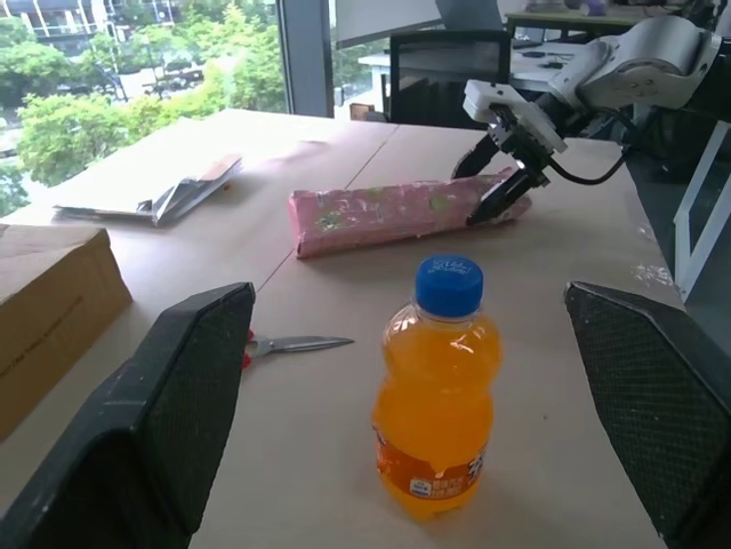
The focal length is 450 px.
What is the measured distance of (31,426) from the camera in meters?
0.310

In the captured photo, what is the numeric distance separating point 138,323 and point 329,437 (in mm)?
216

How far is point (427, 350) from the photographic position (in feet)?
0.610

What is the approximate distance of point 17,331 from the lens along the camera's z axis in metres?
0.301

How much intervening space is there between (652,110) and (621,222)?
147mm

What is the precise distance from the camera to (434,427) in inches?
7.91

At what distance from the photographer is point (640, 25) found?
15.07 inches

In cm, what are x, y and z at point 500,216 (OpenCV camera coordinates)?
(14.7, -6.5, 49.9)

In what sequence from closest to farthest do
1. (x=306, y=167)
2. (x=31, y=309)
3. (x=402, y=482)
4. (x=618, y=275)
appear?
(x=402, y=482) → (x=31, y=309) → (x=618, y=275) → (x=306, y=167)

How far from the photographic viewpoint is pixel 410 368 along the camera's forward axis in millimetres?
189

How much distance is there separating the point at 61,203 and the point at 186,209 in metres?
0.175

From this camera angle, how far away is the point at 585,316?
9.6cm

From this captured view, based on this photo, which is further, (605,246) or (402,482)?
(605,246)

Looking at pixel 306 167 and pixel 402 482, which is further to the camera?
pixel 306 167

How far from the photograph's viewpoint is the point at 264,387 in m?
0.333

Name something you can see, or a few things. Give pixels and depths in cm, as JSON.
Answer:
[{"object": "orange bottle", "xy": [435, 388], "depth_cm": 19.0}]

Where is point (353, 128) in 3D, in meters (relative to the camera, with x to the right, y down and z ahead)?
(-0.024, -0.271, 0.834)

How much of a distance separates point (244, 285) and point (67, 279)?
1.040 ft
